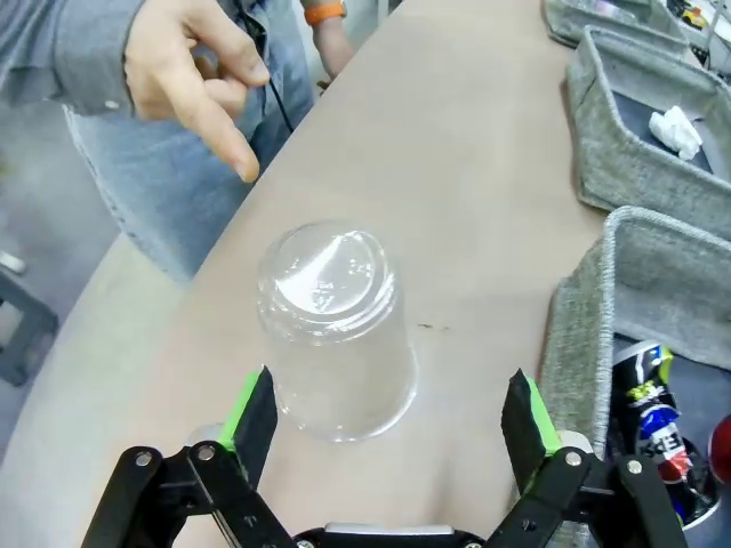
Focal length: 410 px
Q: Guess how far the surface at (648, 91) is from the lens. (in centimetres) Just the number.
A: 42.5
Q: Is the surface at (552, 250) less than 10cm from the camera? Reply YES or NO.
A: NO
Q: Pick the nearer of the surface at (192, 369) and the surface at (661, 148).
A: surface at (192, 369)
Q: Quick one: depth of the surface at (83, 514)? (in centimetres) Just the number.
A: 19.1
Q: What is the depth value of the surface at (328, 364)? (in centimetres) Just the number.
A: 16.7
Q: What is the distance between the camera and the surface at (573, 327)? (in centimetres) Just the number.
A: 20.9
